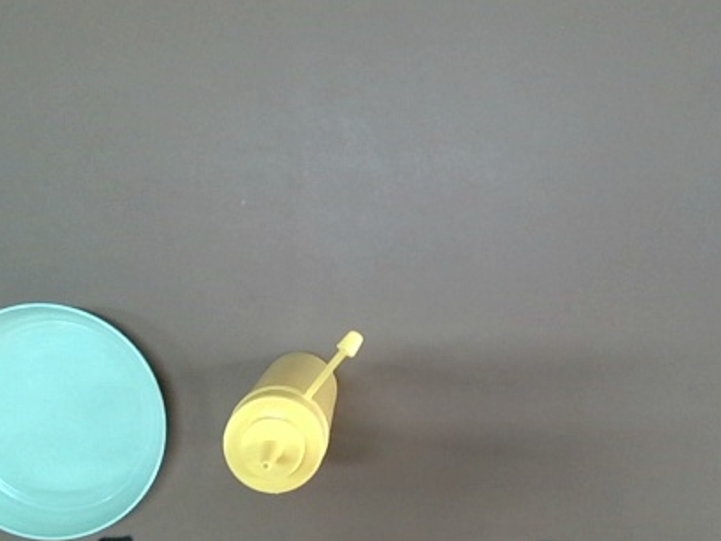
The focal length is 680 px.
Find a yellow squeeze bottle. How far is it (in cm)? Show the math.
Pixel: (279, 430)
Edges: (250, 392), (331, 419)
Apparent span = sqrt((331 - 250)^2 + (419 - 392)^2) = 85 px
Physical span ≈ 5.3 cm
Depth = focal length * physical span / apparent span = 680 * 5.3 / 85 = 42.4 cm
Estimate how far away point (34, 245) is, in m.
0.567
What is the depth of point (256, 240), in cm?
56.5
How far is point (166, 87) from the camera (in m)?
0.554
